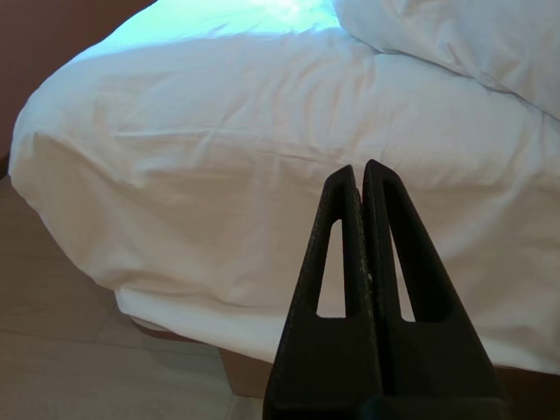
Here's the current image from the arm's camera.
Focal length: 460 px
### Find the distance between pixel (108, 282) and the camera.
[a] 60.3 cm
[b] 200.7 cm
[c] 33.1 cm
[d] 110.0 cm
a

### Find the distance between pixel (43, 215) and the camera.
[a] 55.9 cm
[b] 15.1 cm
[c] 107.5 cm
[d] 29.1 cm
a

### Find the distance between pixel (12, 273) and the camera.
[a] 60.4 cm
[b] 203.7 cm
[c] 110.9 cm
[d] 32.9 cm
c

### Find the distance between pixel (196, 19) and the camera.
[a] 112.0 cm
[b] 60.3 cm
b

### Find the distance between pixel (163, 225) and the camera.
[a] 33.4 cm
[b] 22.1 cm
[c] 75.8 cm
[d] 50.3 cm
d

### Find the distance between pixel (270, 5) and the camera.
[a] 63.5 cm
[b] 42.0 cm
a

